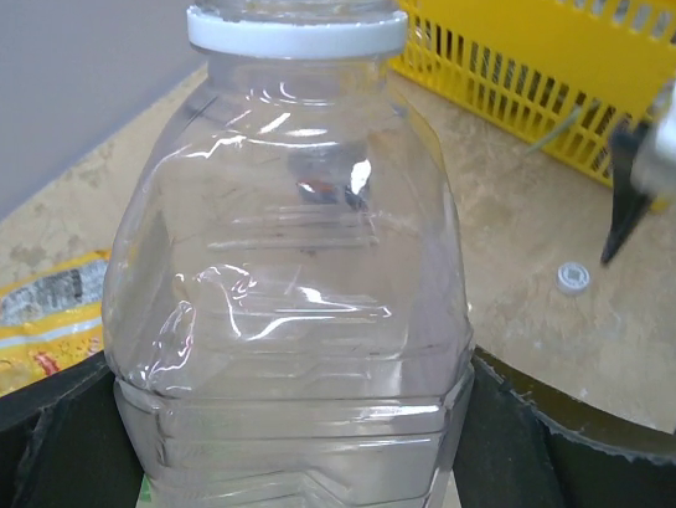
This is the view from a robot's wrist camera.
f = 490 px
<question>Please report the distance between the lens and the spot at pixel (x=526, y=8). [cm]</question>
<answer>Roughly 43.5 centimetres.</answer>
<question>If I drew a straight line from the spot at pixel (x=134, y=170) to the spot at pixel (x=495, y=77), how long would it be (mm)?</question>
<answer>Roughly 447 millimetres.</answer>
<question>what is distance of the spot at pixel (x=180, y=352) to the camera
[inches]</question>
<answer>Roughly 3.5 inches.</answer>
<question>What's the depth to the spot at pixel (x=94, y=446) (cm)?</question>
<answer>Roughly 9.8 centimetres.</answer>
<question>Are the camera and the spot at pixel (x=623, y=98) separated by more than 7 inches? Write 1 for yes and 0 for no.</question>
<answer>1</answer>
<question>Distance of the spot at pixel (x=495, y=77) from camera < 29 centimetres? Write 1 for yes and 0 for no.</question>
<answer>0</answer>
